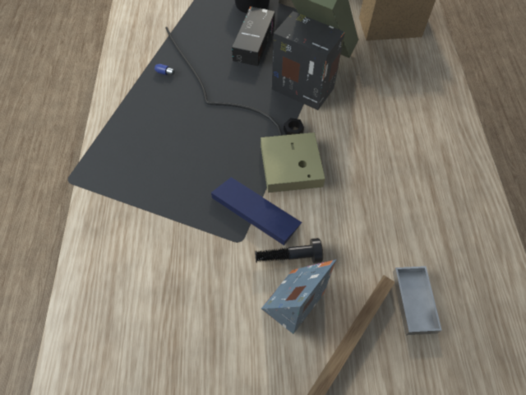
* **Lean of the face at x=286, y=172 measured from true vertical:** 90°
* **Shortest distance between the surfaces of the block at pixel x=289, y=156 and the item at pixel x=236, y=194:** 0.012 m
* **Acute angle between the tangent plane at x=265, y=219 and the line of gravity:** 71°
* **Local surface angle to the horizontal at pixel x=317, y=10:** 56°
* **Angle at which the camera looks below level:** 59°
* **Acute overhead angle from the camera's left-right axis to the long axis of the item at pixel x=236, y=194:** 36°
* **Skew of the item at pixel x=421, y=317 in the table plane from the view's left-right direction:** 87°
